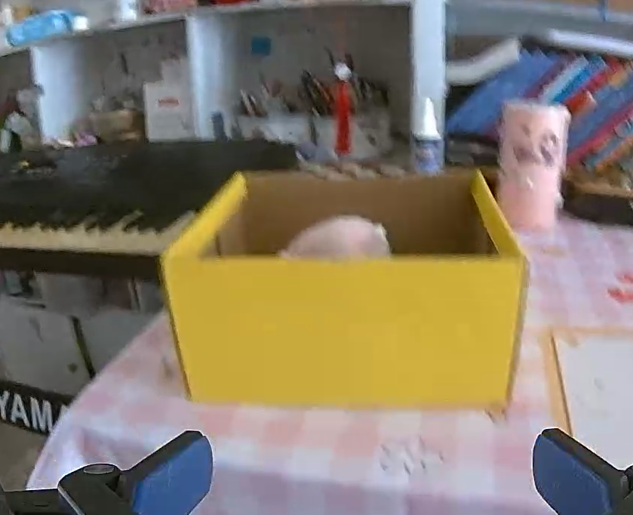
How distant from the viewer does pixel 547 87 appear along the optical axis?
79.8 cm

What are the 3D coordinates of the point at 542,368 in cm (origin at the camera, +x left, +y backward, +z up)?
(-17.8, -41.6, -8.7)

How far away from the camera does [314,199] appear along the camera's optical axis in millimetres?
545

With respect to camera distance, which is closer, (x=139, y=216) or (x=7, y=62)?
(x=139, y=216)

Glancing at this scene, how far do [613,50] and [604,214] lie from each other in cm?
26.5

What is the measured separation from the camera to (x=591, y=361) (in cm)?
41.7

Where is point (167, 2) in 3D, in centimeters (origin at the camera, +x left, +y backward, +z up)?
(27.1, -90.9, 45.3)

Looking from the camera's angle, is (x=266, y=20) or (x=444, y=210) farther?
(x=266, y=20)

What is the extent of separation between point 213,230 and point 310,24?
0.767 meters

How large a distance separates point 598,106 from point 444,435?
2.167ft

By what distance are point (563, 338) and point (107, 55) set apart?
3.859ft

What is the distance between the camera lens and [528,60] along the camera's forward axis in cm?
79.3

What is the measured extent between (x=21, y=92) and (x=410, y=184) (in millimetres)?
1138

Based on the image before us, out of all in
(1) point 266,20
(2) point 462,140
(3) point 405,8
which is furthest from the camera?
(1) point 266,20

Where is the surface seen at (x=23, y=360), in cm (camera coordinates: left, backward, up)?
(79.8, -135.8, -25.9)

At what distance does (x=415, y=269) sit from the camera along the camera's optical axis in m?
0.338

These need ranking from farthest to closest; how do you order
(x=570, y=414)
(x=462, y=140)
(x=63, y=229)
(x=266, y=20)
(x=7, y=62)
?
(x=7, y=62) → (x=266, y=20) → (x=462, y=140) → (x=63, y=229) → (x=570, y=414)

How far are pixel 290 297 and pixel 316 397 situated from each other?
0.264 ft

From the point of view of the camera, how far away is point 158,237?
0.699 meters

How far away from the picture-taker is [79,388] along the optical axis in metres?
1.308

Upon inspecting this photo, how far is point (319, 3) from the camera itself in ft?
2.525

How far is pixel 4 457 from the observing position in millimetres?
1156

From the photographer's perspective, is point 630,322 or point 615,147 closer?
point 630,322
